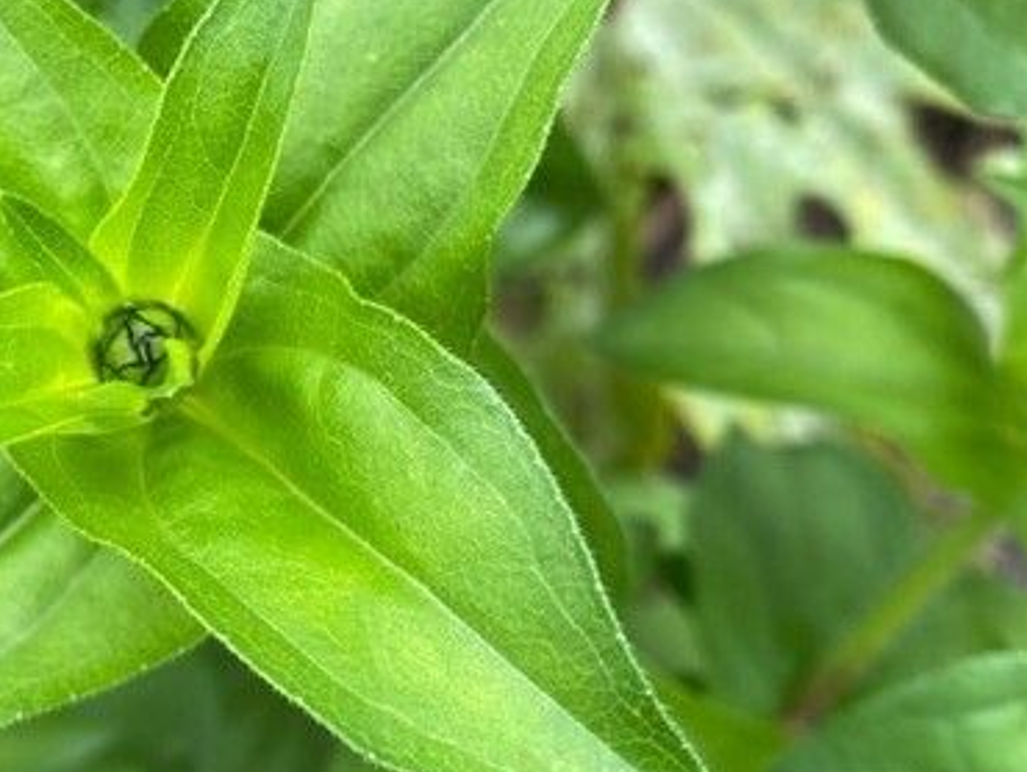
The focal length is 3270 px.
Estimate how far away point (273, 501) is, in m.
0.331
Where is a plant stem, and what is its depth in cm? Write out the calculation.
Pixel: (895, 612)
Edges: (795, 717), (989, 509)
Span in pixels = sqrt((989 - 795)^2 + (717 - 509)^2) = 284 px
Physical span ≈ 3.9 cm
Distance from the camera = focal length * physical span / span in pixels = 3270 * 3.9 / 284 = 44.9 cm
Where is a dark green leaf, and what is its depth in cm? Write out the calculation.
Pixel: (831, 348)
Edges: (637, 304), (1003, 398)
Span in pixels = sqrt((1003 - 637)^2 + (398 - 304)^2) = 378 px
Physical span ≈ 5.1 cm
Distance from the camera = focal length * physical span / span in pixels = 3270 * 5.1 / 378 = 44.1 cm
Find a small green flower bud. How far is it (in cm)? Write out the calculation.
Pixel: (148, 348)
Edges: (98, 340), (195, 356)
Span in pixels = sqrt((195 - 98)^2 + (356 - 340)^2) = 98 px
Physical span ≈ 1.0 cm
Distance from the camera = focal length * physical span / span in pixels = 3270 * 1.0 / 98 = 33.4 cm
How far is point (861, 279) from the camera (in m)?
0.444
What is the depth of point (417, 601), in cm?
31.7
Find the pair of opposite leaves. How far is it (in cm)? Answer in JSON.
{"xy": [217, 392], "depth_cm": 34.1}
